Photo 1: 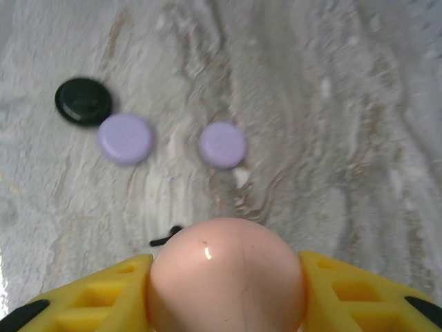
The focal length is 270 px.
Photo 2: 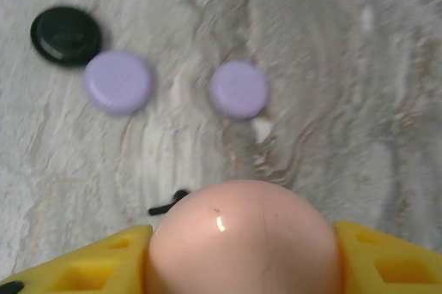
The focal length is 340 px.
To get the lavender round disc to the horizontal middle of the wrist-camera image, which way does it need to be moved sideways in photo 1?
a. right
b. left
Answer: a
